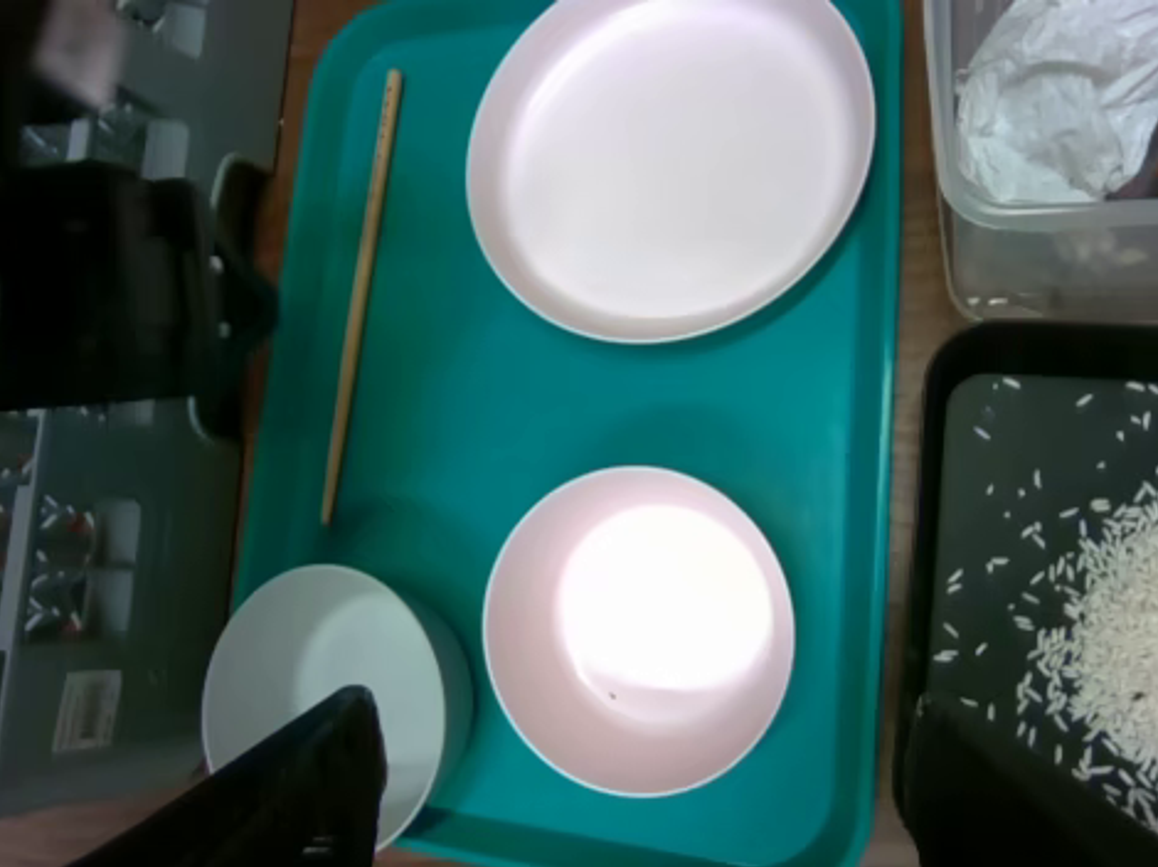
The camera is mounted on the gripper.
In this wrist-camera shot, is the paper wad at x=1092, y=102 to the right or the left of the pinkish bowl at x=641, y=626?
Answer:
right
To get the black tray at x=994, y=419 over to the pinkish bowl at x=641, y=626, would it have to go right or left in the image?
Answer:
left
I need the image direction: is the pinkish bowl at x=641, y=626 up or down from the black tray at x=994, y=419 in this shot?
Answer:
down
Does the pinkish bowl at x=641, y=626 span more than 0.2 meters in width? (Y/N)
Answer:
N
